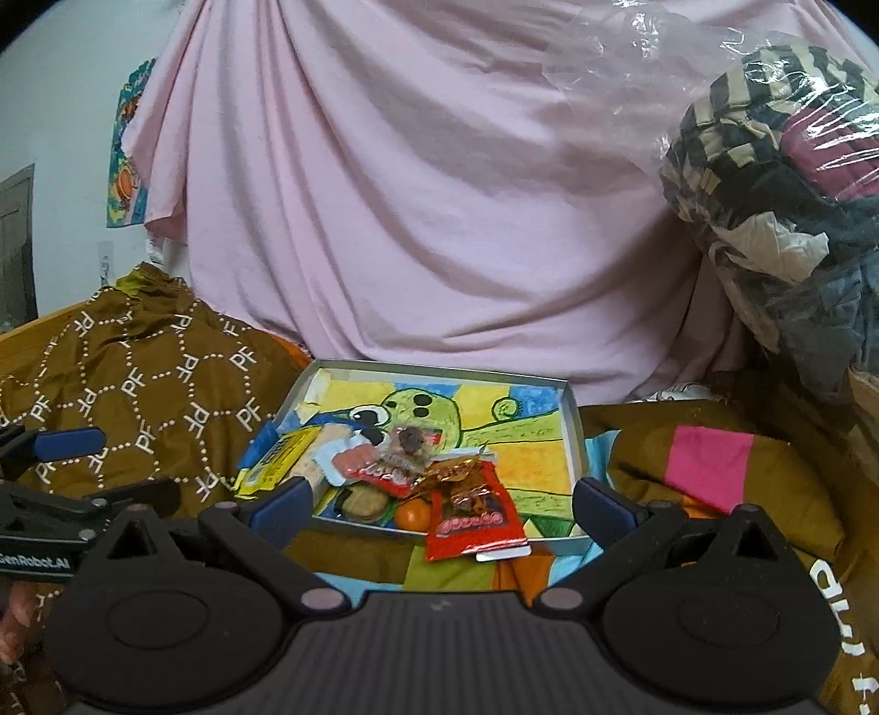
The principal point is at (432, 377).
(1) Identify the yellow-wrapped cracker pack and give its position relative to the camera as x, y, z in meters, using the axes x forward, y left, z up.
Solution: (0.379, 0.156, -0.072)
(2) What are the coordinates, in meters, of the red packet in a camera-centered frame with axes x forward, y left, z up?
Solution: (0.329, -0.027, -0.111)
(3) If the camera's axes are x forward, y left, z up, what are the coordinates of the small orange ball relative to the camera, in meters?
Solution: (0.349, 0.027, -0.119)
